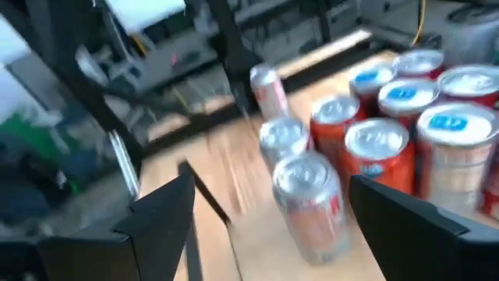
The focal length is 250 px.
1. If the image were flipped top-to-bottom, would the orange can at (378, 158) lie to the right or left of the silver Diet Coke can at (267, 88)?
right
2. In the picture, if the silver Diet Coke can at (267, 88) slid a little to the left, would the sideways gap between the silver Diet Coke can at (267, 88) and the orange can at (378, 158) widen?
yes
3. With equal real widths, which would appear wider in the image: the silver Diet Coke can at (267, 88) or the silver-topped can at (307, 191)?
the silver-topped can
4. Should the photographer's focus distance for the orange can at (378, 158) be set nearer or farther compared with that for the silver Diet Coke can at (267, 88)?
nearer
